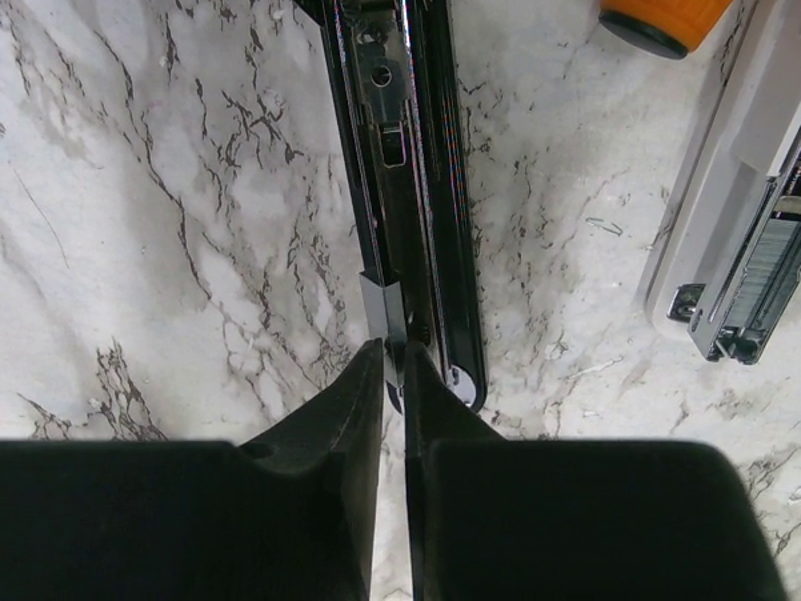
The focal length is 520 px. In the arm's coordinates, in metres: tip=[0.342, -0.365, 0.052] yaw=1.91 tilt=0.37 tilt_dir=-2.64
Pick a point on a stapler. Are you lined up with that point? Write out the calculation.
Stapler: pixel (759, 200)
Spot straight below the gripper: (405, 295)
Error right in the image ~ 0.090 m
Error up in the image ~ 0.046 m
Image right, in the arm's axes = (cos(yaw), sin(yaw)) = (cos(1.91), sin(1.91)) = (-0.333, 0.943)
Image up, in the arm's axes = (-sin(yaw), cos(yaw)) = (-0.943, -0.333)
Move = error right * image right + error up * image up = 0.090 * (-0.333, 0.943) + 0.046 * (-0.943, -0.333) = (-0.073, 0.070) m
New position = tip + move = (0.342, -0.365) + (-0.073, 0.070) = (0.269, -0.295) m
Length of the move = sqrt((-0.073)**2 + 0.070**2) = 0.101 m
Lined up (within 0.02 m)? 0.101 >= 0.02, so no
